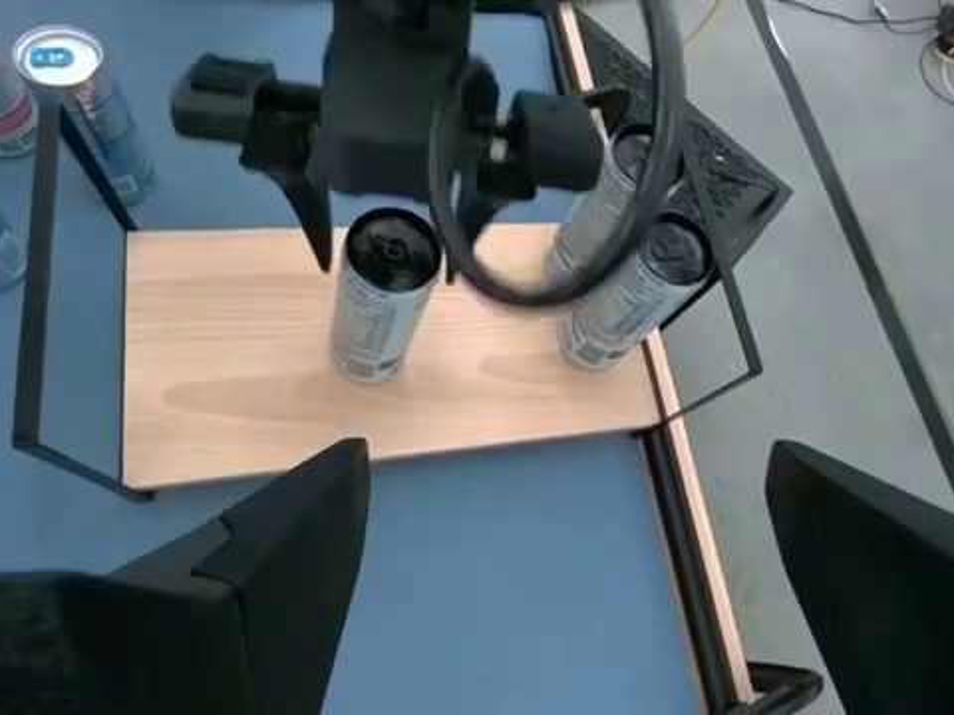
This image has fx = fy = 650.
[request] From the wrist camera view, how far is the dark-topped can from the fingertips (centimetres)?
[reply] approx. 28.0 cm
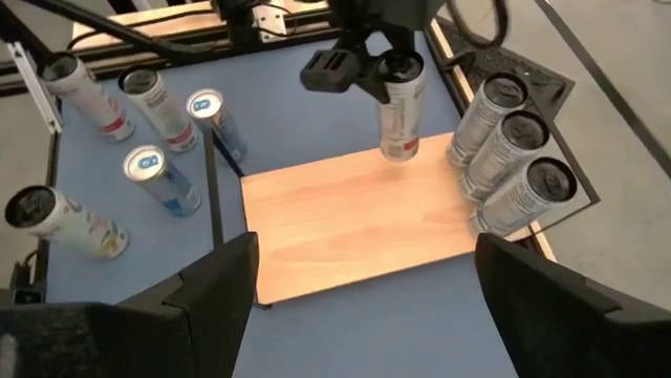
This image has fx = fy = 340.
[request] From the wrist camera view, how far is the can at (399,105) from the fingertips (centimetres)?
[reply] approx. 31.7 cm
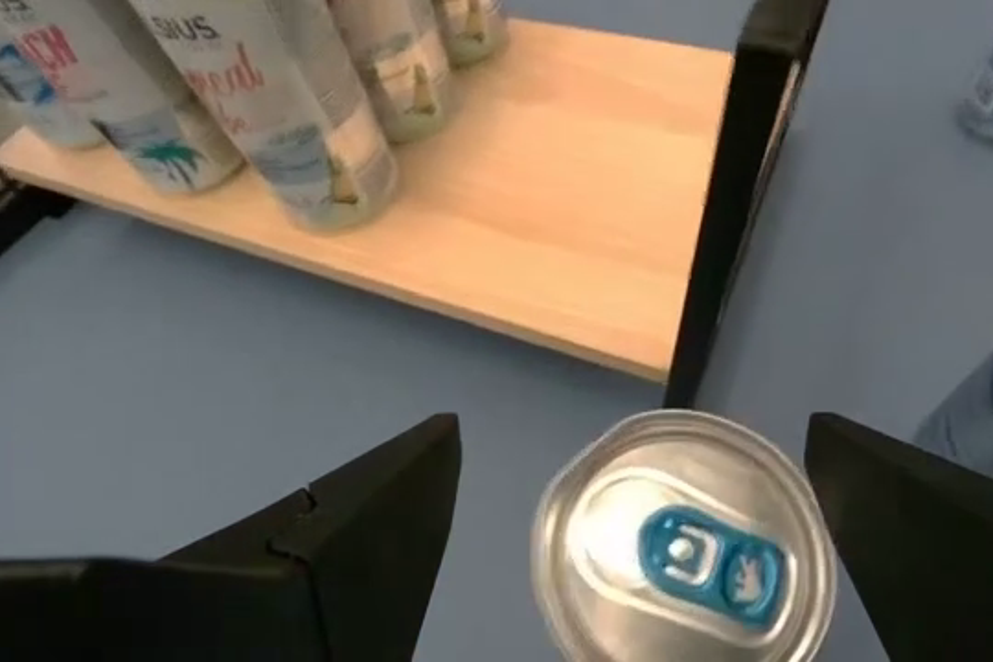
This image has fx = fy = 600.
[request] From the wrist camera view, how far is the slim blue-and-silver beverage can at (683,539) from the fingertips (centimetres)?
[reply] approx. 2.7 cm
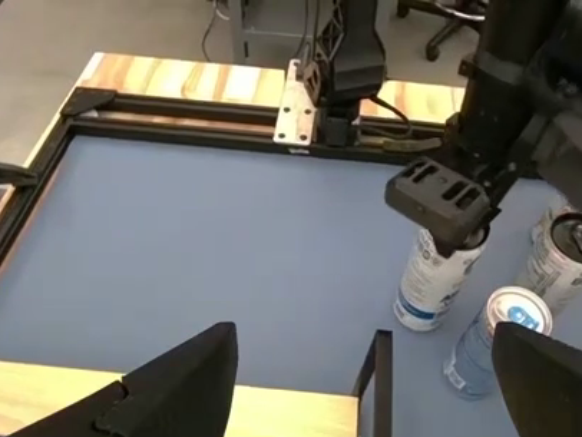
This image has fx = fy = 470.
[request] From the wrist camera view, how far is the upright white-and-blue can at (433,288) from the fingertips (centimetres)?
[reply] approx. 35.0 cm
